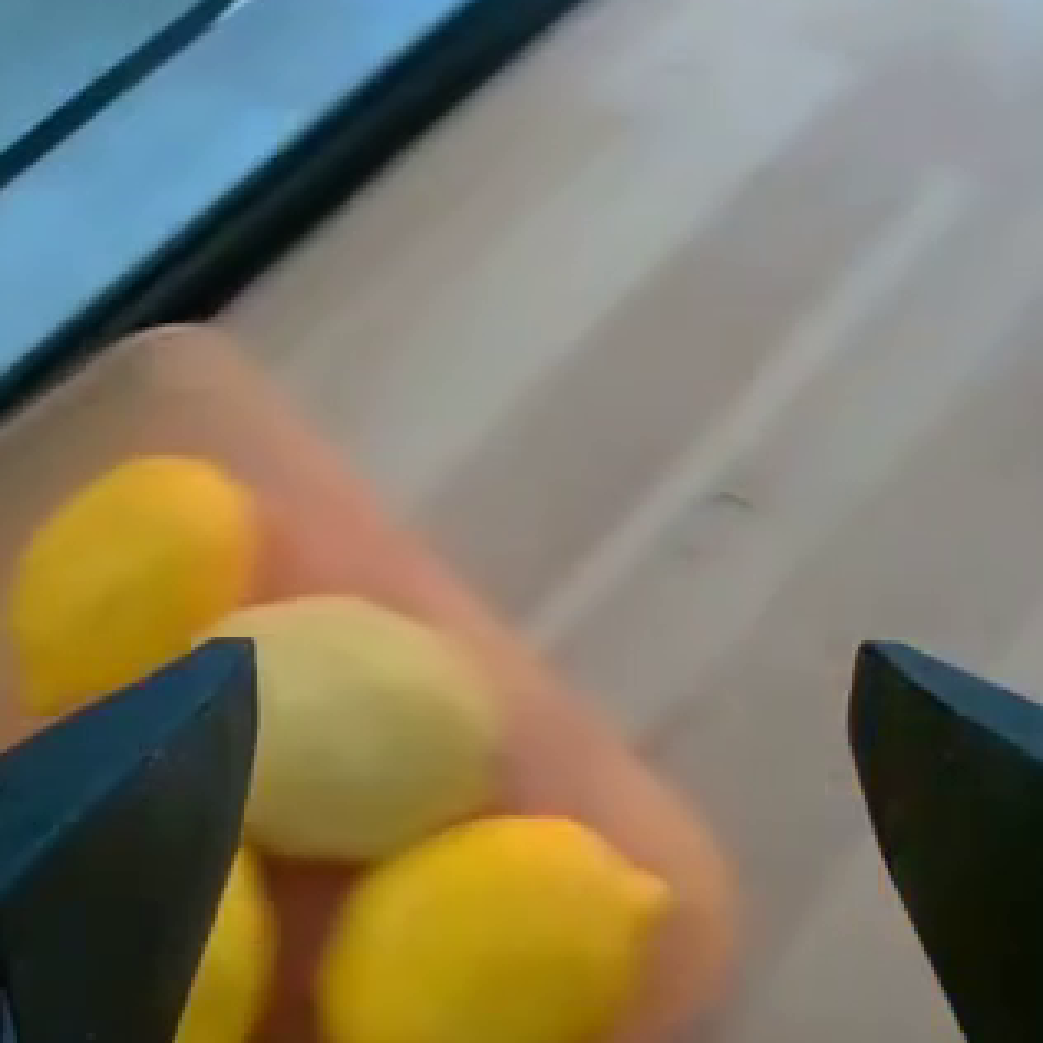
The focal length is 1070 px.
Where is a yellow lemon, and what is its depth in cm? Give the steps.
Pixel: (377, 721)
Opposite edges: (344, 598), (384, 856)
Size in the image = sqrt((384 - 344)^2 + (856 - 598)^2) = 261 px
Real size: about 5.4 cm
Depth = focal length * real size / size in the image = 1070 * 5.4 / 261 = 22.1 cm
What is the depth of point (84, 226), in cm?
158.9
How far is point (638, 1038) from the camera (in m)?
0.229
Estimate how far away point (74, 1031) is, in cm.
7.0
